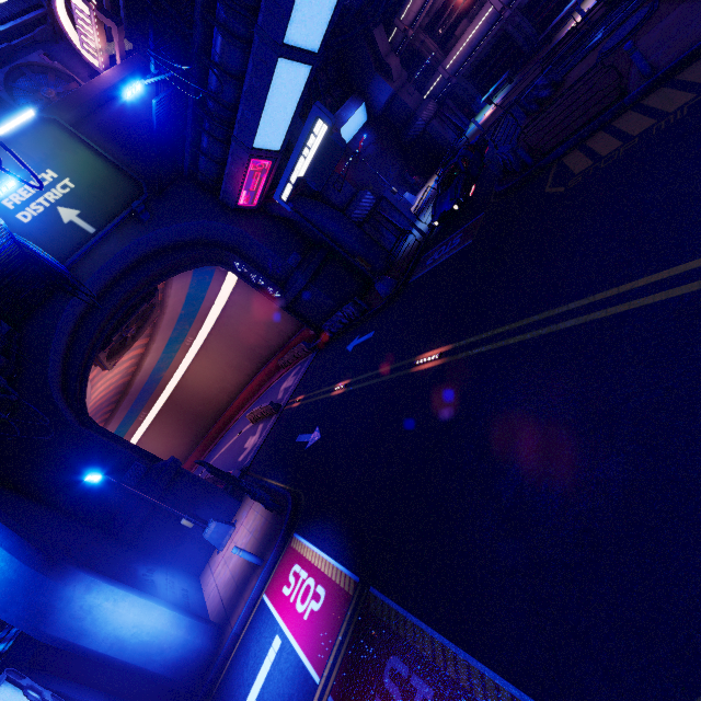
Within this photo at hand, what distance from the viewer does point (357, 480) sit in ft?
32.2

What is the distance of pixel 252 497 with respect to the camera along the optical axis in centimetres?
1295

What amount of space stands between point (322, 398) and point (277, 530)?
6823 mm

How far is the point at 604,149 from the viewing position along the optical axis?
963 centimetres

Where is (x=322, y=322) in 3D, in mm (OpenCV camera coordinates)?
(-1992, -1992, 25000)

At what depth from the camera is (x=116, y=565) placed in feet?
39.8

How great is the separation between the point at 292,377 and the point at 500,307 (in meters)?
20.3

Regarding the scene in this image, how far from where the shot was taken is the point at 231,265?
82.0ft

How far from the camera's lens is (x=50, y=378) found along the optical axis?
15.6 meters

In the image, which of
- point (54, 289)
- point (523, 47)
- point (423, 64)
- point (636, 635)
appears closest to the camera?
point (636, 635)

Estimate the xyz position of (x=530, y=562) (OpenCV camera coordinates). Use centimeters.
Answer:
(244, 287, 475)

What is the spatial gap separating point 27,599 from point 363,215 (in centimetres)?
2225

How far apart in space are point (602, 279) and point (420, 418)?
497 cm

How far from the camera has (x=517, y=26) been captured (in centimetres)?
2428

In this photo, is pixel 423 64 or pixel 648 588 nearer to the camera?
pixel 648 588

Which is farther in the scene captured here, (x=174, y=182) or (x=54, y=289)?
(x=174, y=182)

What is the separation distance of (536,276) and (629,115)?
5.63 metres

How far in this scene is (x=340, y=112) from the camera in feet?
87.6

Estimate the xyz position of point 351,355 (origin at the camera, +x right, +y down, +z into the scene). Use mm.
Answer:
(28, 250, 17797)

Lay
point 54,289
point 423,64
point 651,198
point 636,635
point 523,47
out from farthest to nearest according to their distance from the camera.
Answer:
point 423,64 > point 523,47 > point 54,289 > point 651,198 > point 636,635

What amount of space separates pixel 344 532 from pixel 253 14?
16.9 m

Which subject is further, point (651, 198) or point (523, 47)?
point (523, 47)

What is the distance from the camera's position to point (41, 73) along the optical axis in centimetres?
2027
